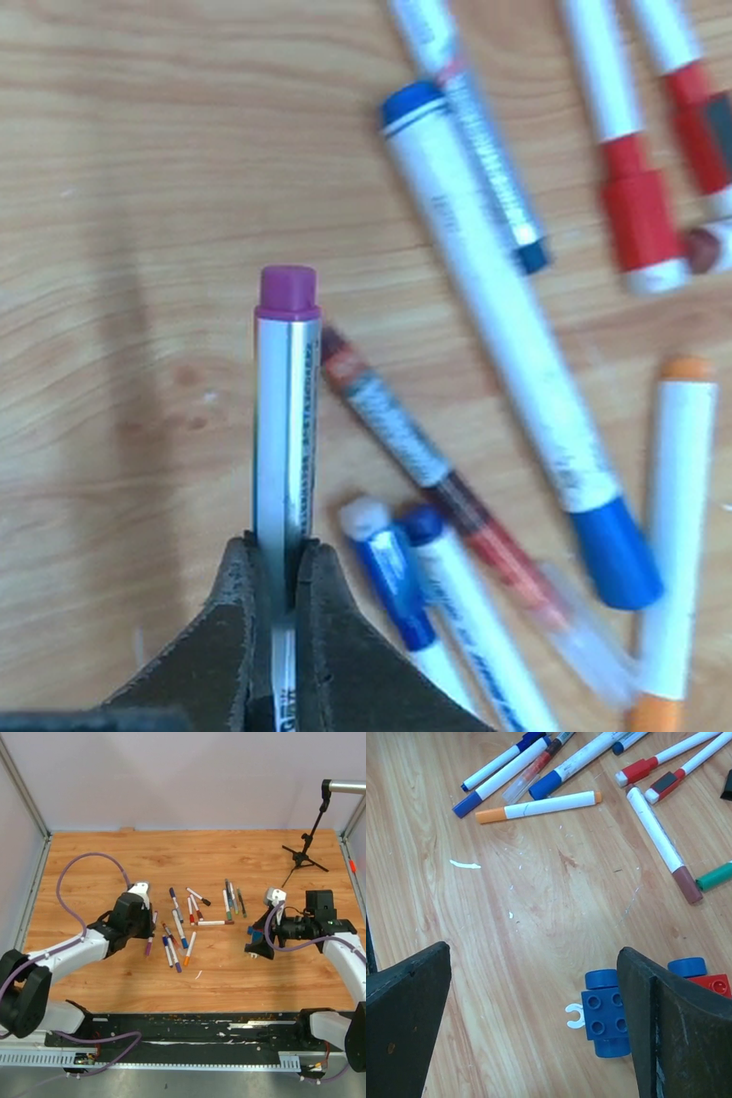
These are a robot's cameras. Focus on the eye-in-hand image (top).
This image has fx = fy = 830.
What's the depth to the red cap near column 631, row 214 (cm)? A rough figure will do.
The camera is 21 cm from the red cap near column 631, row 214.
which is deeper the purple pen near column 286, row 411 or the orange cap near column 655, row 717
Farther: the orange cap
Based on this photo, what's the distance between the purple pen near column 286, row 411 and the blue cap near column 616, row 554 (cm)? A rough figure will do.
Best guess: 12 cm.
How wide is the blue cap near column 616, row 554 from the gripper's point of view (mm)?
It measures about 16 mm.
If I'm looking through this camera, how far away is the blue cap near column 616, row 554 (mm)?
I'd say 212 mm.
